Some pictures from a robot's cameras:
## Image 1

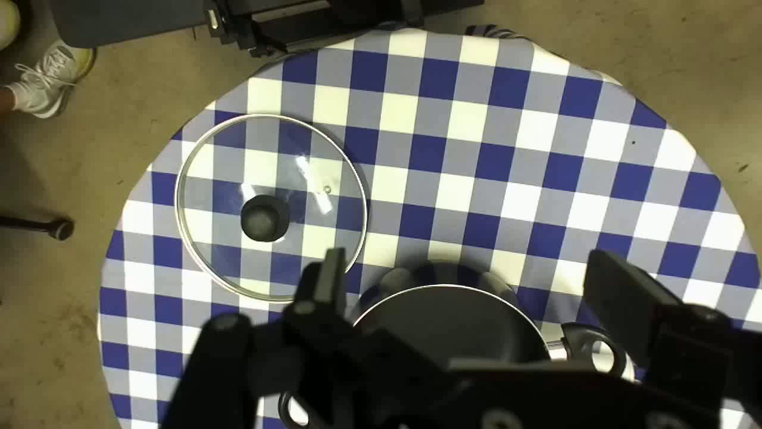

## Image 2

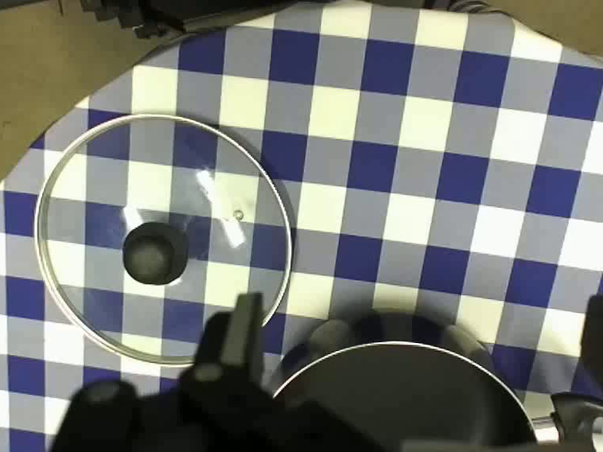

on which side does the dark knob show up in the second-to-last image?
left
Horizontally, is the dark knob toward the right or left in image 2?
left
